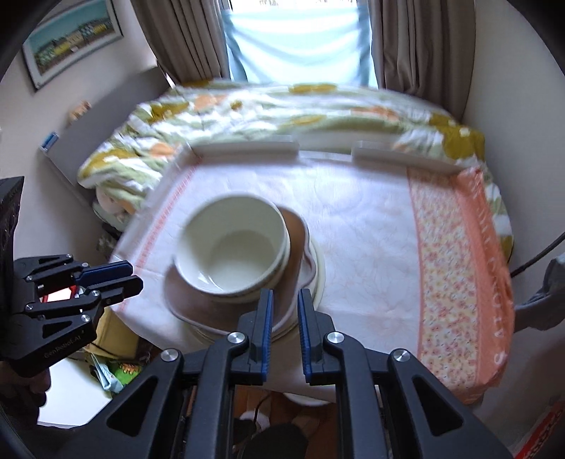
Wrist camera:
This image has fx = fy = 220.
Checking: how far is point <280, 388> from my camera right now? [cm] 22.0
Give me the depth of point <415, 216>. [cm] 30.9
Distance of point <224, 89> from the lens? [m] 1.155
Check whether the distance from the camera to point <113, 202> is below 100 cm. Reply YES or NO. YES
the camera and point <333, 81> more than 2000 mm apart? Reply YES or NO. NO
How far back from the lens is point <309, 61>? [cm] 109.3
